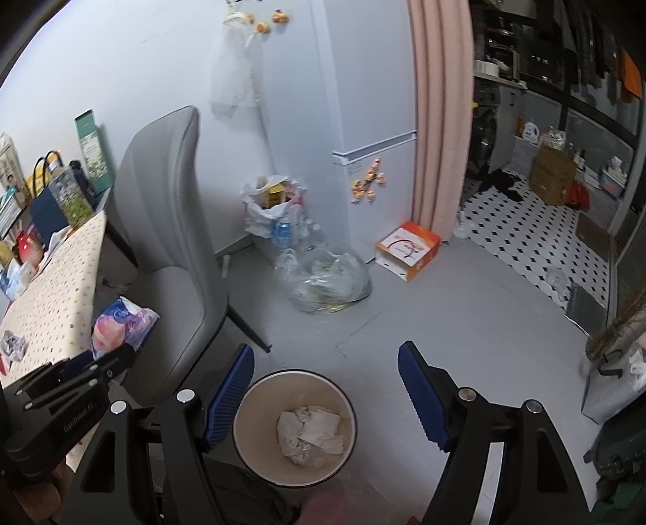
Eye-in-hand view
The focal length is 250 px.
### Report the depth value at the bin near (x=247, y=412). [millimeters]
It's about 444 millimeters away.

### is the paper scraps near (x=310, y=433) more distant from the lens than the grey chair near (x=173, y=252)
no

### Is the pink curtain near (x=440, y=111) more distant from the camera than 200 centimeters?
no

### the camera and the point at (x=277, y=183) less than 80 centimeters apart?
no

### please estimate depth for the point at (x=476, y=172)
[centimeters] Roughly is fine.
It's 145 centimeters away.

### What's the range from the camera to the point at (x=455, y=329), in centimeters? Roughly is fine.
It's about 90 centimeters away.

